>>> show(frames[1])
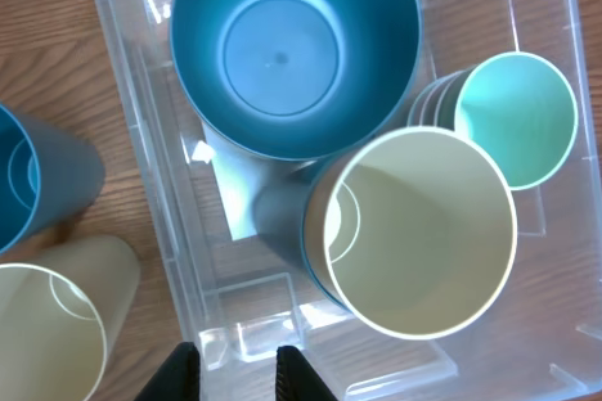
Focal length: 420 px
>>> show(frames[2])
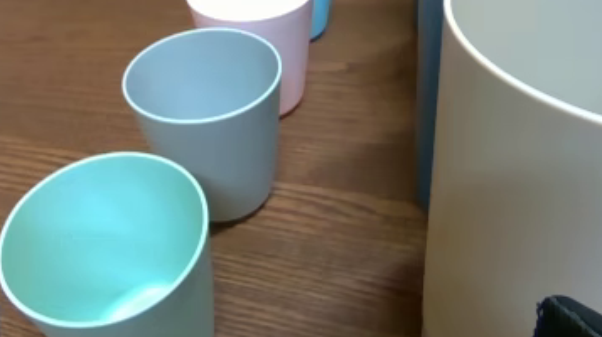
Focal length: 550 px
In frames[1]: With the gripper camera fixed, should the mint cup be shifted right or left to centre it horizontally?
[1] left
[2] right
[1]
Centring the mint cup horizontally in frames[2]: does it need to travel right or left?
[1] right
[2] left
[1]
